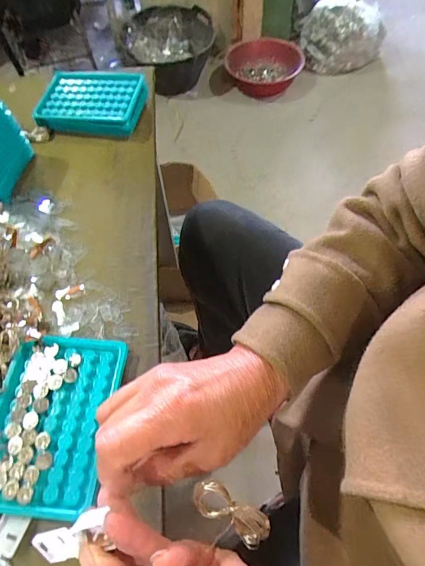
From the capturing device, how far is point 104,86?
1.536 feet

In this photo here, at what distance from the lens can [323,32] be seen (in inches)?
61.34

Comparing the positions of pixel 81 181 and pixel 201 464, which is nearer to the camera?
pixel 201 464

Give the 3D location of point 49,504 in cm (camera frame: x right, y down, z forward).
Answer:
(-11.4, 15.5, 25.0)

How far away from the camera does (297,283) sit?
0.910 ft

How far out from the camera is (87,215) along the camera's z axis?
0.40m

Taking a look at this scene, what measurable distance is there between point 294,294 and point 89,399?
0.18 metres

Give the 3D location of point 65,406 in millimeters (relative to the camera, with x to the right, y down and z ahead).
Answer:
(-117, 98, 285)

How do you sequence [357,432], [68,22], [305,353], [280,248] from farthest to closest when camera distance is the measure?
[68,22], [280,248], [305,353], [357,432]

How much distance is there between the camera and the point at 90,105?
0.45 meters

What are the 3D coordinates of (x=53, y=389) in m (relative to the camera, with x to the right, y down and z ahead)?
(-0.129, 0.086, 0.290)

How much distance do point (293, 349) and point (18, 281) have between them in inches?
10.66

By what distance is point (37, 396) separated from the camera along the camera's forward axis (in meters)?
0.29

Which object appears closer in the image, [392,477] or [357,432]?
[392,477]

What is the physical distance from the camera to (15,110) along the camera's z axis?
1.81 meters

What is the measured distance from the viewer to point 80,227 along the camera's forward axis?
390 millimetres

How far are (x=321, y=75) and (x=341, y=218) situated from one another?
1653 millimetres

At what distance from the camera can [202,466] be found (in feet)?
0.73

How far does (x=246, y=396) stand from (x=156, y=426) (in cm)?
6.3

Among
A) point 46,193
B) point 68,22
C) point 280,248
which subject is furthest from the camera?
point 68,22

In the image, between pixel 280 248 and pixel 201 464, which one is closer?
pixel 201 464

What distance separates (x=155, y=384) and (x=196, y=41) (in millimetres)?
1829

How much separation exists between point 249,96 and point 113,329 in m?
1.53
